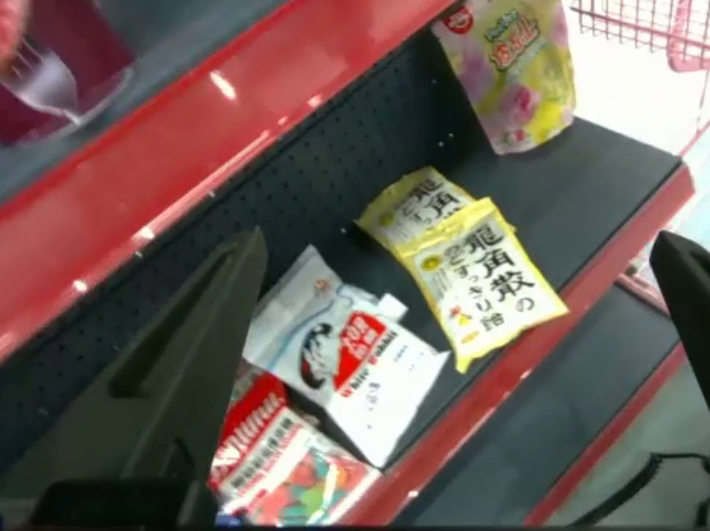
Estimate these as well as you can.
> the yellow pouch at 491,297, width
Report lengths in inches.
4.8 in
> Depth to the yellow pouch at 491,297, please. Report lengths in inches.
21.9 in
